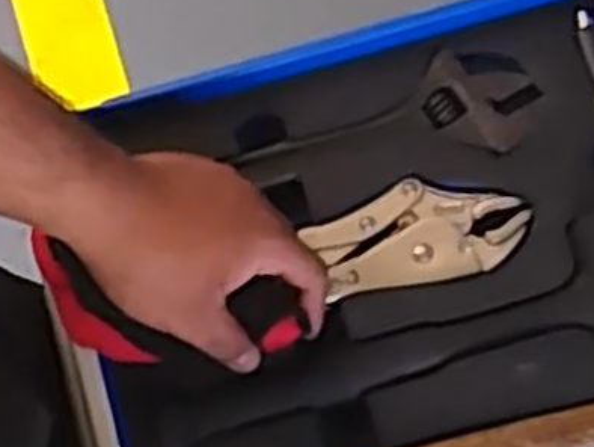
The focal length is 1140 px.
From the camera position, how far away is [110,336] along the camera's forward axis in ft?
1.894

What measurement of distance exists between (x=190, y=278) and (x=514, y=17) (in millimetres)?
254

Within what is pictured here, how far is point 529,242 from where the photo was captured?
0.617 meters

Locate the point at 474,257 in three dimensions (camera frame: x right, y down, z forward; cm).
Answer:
(9.7, 1.9, 62.3)

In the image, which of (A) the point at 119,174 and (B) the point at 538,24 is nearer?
(A) the point at 119,174

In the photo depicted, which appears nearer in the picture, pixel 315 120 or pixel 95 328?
pixel 95 328

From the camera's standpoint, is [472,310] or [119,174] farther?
[472,310]

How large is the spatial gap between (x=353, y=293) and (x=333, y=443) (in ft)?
0.265

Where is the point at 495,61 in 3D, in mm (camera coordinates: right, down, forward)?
(112, -92, 645)

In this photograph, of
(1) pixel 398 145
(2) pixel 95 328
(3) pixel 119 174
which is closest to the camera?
(3) pixel 119 174

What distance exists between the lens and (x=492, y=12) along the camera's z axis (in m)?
0.647

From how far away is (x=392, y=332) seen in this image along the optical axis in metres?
0.609

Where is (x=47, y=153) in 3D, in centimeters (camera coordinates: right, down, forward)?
(-10.3, -2.9, 48.0)

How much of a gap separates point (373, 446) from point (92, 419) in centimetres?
14.4

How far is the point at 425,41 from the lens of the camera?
2.134 feet

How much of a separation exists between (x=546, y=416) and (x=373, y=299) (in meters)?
0.111

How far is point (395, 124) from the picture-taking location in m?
0.639

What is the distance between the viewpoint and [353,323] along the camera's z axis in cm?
61.4

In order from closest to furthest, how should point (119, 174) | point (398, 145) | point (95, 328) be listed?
point (119, 174) → point (95, 328) → point (398, 145)

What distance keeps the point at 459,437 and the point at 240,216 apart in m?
0.163

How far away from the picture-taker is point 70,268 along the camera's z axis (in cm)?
56.5

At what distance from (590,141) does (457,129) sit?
7.5cm

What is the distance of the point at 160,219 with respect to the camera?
1.716 feet
